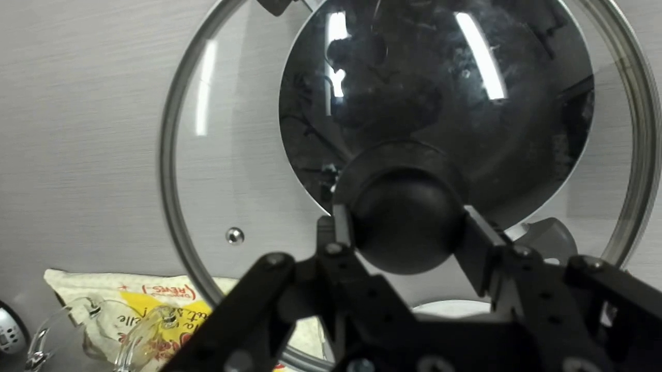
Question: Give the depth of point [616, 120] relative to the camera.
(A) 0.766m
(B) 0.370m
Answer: (B)

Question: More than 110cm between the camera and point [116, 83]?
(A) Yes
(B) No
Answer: (B)

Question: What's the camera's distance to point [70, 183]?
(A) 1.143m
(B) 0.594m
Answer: (B)

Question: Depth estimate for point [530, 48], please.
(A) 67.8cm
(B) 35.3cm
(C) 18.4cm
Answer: (C)

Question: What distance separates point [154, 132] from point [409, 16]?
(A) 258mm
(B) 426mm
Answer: (B)

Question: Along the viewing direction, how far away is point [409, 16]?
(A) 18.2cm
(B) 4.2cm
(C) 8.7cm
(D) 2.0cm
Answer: (A)

